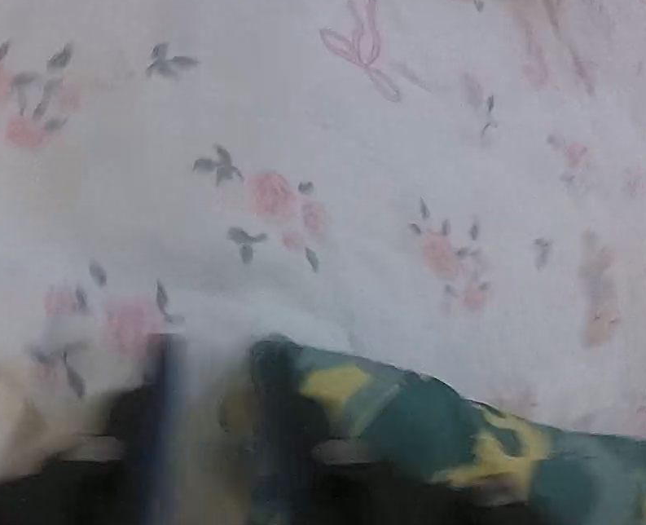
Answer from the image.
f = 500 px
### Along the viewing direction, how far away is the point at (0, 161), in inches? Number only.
5.6

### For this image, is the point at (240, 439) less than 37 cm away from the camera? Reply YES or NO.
YES

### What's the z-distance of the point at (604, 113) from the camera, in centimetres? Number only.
37.6

